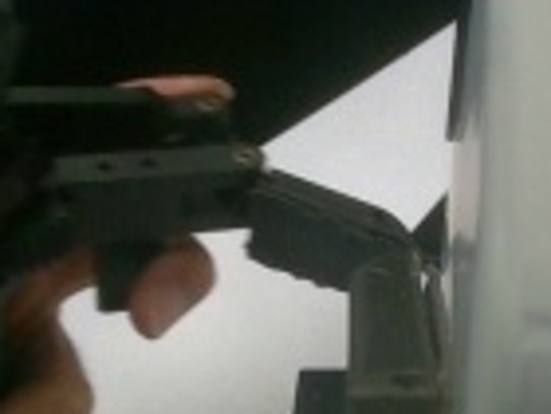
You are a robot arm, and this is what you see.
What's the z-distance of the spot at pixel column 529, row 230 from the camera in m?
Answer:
0.054 m
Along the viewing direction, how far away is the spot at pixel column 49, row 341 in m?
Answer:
0.225 m
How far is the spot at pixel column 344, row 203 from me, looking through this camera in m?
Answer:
0.199 m
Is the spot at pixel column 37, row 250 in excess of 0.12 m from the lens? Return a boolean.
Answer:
true
